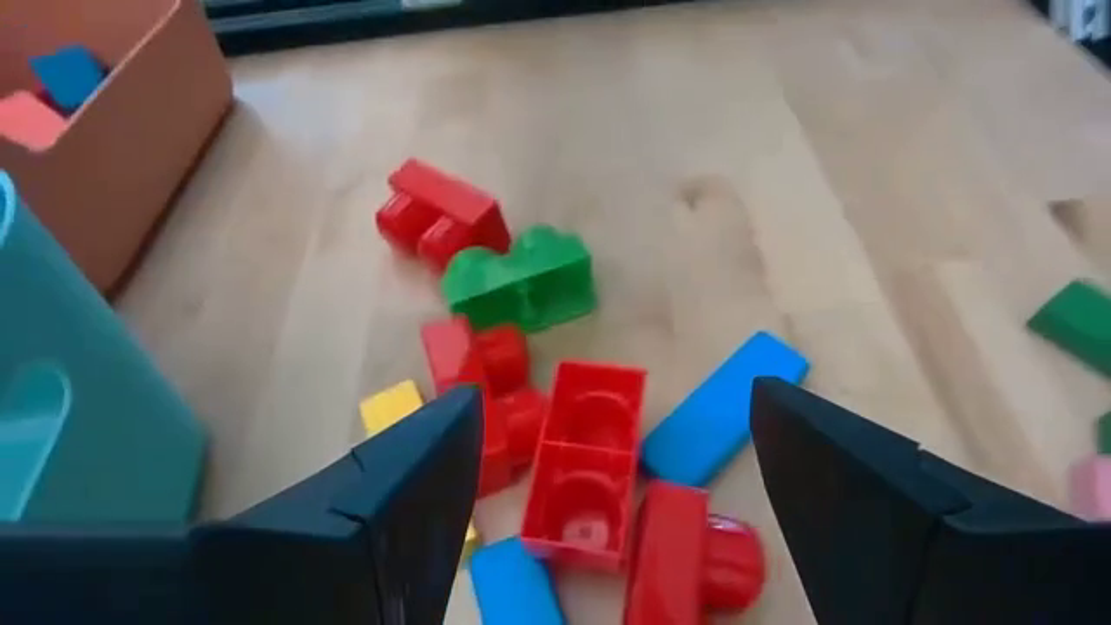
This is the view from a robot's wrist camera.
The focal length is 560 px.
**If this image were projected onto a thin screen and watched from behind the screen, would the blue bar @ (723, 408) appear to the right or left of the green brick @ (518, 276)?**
Left.

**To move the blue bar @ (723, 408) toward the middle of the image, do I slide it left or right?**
Left.

